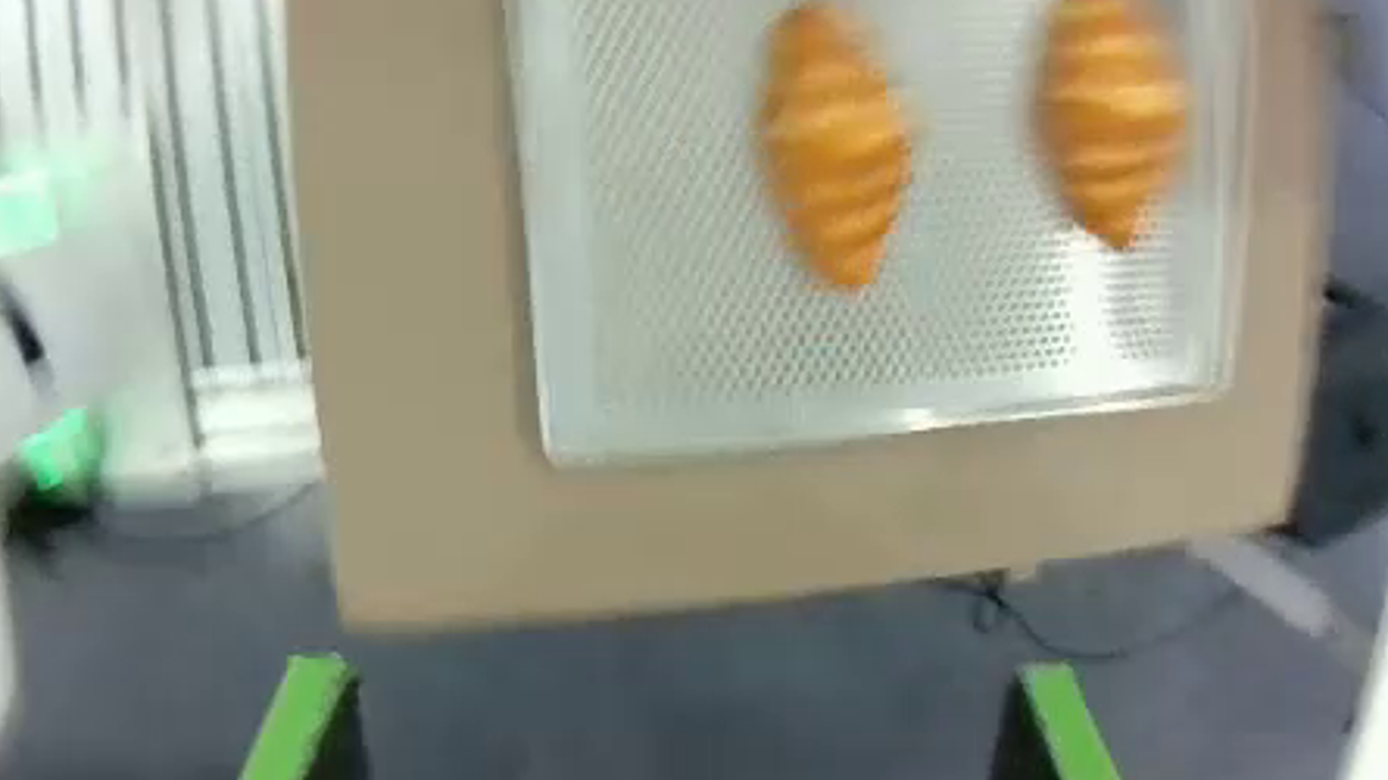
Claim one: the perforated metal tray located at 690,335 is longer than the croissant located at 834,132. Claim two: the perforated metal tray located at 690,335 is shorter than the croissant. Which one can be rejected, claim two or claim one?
claim two
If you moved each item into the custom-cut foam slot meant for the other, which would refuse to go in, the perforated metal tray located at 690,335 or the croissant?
the perforated metal tray
